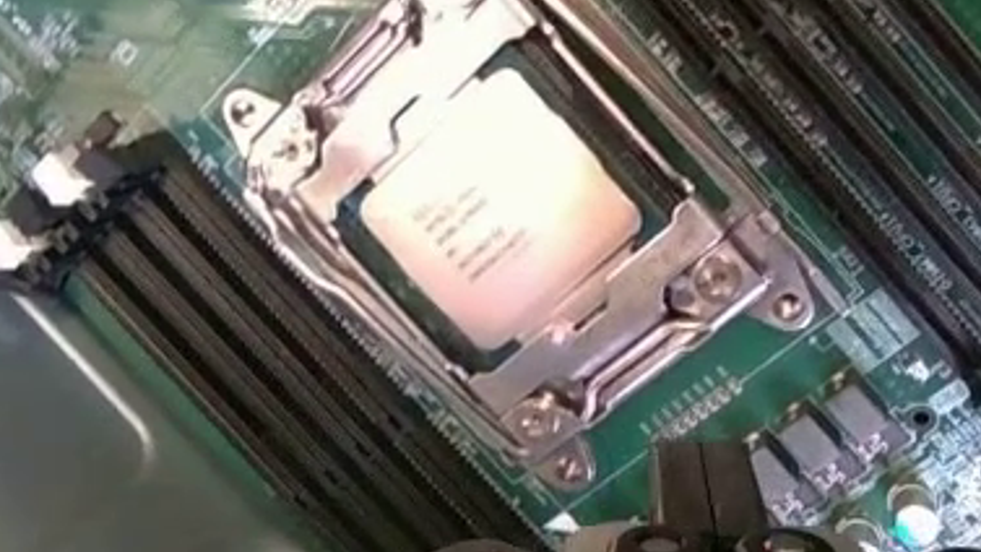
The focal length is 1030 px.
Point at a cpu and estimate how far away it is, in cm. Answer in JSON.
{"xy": [490, 217], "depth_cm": 18.6}
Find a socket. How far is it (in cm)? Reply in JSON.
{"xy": [321, 141], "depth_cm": 19.2}
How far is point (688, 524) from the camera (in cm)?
12.1
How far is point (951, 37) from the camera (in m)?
0.164
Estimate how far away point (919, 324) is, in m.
0.177
